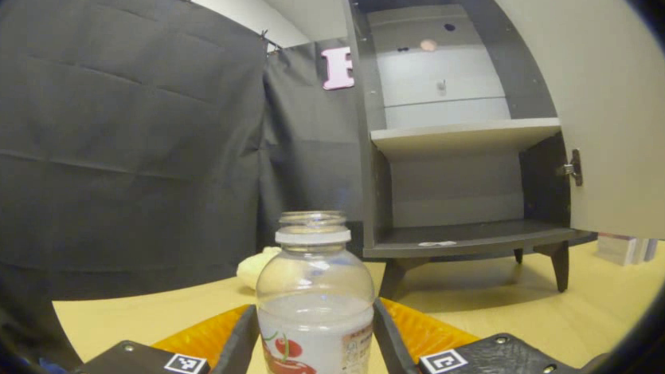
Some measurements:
- camera range to the spot at pixel (304, 234): 4.8 in.
- the spot at pixel (474, 33) range from camera: 21.6 in.
- larger camera distance the spot at pixel (453, 3) or the red-and-white label @ (315, 336): The spot at pixel (453, 3).
- the spot at pixel (110, 131)/the spot at pixel (239, 223) farther from lens: The spot at pixel (239, 223).
- 3D distance between the spot at pixel (110, 131) and the red-and-white label @ (315, 336): 35.2 in.
